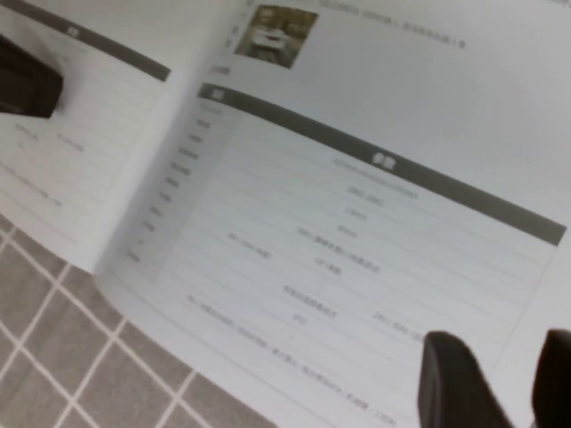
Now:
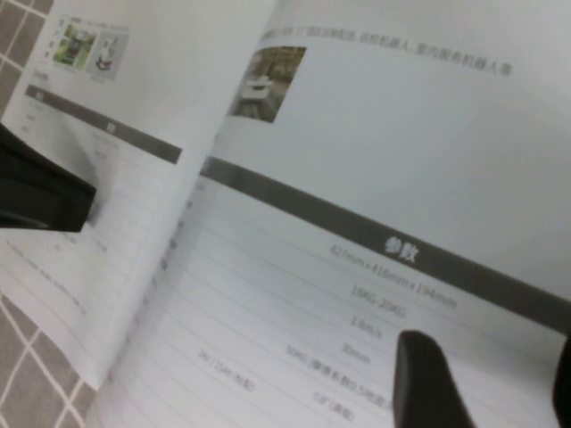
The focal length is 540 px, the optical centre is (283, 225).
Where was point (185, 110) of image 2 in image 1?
[169, 33]
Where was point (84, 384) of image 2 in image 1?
[72, 267]
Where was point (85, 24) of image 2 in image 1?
out of view
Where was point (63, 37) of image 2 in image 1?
out of view
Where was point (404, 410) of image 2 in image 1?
on the gripper
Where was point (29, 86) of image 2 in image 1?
out of view
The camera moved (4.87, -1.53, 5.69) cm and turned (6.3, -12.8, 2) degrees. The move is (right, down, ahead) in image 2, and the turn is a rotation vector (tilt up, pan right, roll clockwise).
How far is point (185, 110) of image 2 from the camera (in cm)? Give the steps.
In image 1: (169, 33)
Lens distortion: small
Without the rotation = (169, 33) rotated by (-6.3, 12.8, -2) degrees = (288, 103)
Parallax in x = 288 - 185 = 103 px
Pixels from centre = 288 - 283 = 5 px
Depth = (focal length · move right - pixels from centre · move ahead) / parallax = (540 · 4.87 - 5 · 5.69) / 103 = (2629.8 - 28.45) / 103 = 2601.35 / 103 = 25.3 cm
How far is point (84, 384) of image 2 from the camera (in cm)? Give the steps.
In image 1: (72, 267)
Lens distortion: small
Without the rotation = (72, 267) rotated by (-6.3, 12.8, -2) degrees = (202, 328)
Parallax in x = 202 - 84 = 118 px
Pixels from centre = 202 - 283 = -81 px
Depth = (focal length · move right - pixels from centre · move ahead) / parallax = (540 · 4.87 - (-81) · 5.69) / 118 = (2629.8 - (-460.89)) / 118 = 3090.69 / 118 = 26.2 cm
